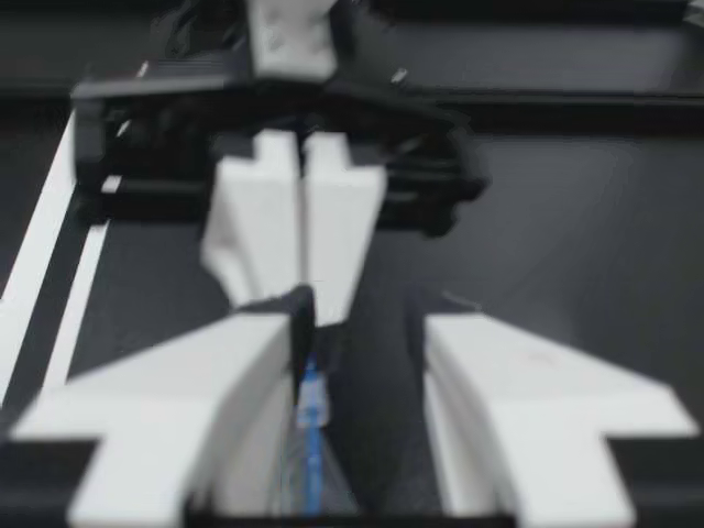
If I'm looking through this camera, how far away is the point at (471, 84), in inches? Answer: 22.5 inches
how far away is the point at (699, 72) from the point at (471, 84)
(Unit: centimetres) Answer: 20.4 centimetres
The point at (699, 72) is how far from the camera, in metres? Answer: 0.601 metres
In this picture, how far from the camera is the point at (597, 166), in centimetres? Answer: 50.4 centimetres
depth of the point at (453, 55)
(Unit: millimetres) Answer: 597 millimetres
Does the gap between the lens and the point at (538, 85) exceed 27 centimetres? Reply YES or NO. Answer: YES
